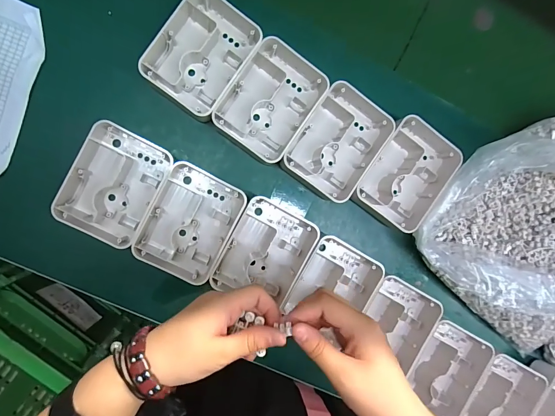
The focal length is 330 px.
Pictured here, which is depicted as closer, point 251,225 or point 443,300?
point 251,225

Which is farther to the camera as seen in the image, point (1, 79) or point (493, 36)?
point (493, 36)

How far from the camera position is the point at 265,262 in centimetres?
44.7

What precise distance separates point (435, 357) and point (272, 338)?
338mm

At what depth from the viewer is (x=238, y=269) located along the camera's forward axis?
0.435 m

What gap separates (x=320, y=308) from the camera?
26.1cm

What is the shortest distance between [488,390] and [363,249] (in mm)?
272

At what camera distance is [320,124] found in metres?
0.441

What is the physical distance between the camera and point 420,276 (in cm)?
49.0

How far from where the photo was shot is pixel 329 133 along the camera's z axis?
45.0 cm

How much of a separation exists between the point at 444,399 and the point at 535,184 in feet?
1.067

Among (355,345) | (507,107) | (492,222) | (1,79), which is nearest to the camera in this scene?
(355,345)

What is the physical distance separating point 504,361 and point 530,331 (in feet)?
0.234

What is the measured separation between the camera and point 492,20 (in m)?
0.482

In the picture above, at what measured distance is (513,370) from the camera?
1.663 ft

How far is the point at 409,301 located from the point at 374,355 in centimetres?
26.0

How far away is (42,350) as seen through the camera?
375 millimetres

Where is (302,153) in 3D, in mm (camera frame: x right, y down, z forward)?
(32, -71, 439)

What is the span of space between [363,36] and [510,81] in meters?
0.224

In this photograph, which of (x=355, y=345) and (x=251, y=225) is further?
(x=251, y=225)

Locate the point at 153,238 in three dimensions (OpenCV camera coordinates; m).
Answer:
(-0.159, 0.038, 0.416)

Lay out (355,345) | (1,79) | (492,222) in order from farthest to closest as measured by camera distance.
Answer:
(492,222)
(1,79)
(355,345)

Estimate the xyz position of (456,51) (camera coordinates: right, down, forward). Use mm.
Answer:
(253, -222, 488)
